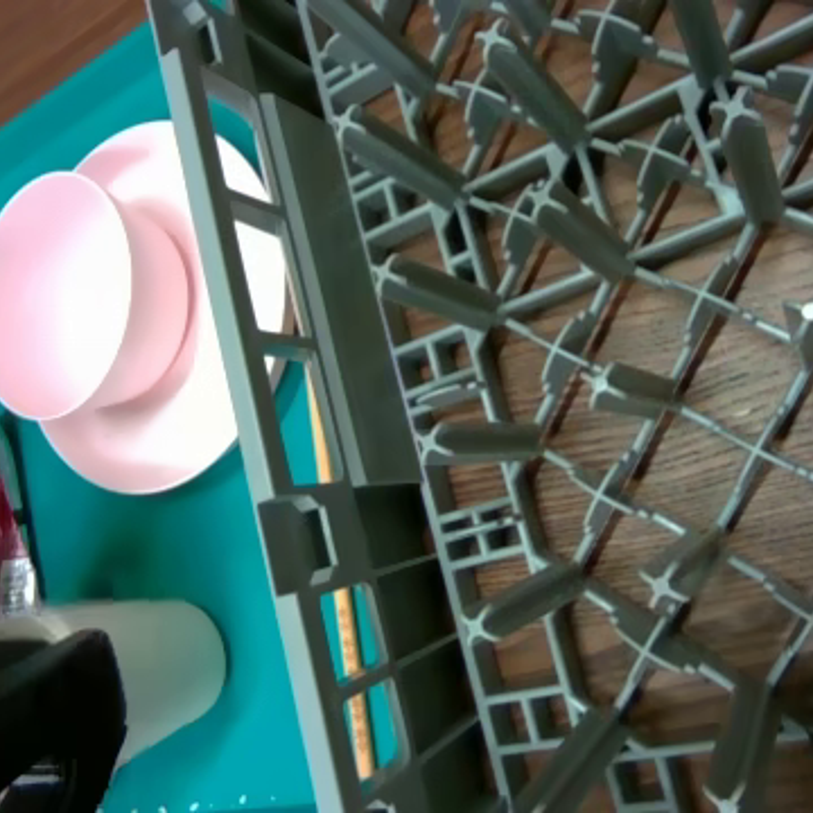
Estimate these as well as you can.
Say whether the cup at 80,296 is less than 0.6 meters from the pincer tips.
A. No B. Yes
B
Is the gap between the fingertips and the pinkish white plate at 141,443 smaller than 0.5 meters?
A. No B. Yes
B
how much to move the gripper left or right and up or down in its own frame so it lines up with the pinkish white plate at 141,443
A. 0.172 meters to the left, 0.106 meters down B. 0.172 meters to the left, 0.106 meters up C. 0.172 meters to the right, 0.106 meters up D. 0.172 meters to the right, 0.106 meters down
A
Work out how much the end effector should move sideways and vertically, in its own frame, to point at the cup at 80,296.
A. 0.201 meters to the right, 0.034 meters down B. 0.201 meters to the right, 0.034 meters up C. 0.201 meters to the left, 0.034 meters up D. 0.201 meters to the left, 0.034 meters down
D
